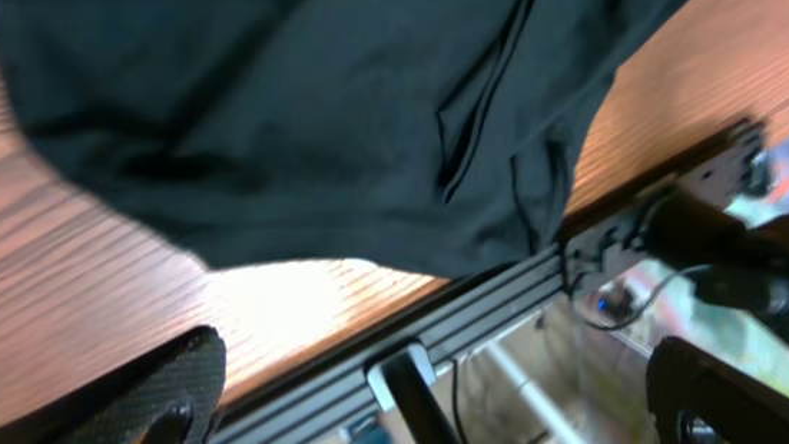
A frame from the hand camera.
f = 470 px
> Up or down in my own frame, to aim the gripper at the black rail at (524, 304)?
Down
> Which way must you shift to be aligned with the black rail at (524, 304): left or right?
Right
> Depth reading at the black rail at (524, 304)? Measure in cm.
Roughly 38.2 centimetres
